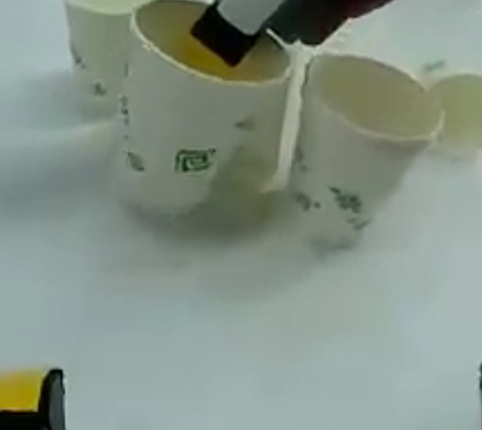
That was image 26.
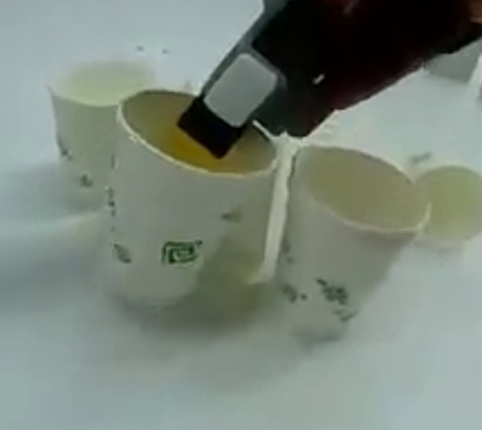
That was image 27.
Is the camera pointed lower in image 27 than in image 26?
No
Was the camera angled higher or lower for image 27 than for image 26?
Higher
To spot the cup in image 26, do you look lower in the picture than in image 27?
No
